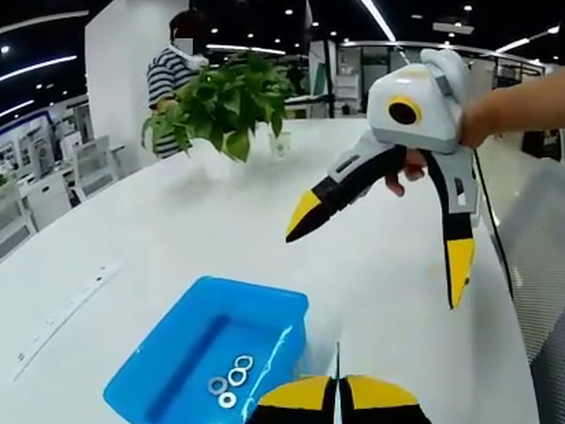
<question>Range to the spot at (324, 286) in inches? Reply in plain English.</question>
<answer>Somewhere near 13.1 in.</answer>
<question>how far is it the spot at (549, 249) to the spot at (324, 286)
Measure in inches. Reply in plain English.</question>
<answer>About 12.3 in.</answer>
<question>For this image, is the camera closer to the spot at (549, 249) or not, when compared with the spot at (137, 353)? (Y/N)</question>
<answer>N.</answer>
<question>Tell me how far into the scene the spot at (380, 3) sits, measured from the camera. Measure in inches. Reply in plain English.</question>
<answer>Estimated at 147.0 in.</answer>
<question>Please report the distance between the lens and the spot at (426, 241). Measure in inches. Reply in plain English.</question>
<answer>Roughly 15.4 in from the viewpoint.</answer>
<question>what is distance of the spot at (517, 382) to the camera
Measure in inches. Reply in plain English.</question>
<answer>6.1 in, roughly.</answer>
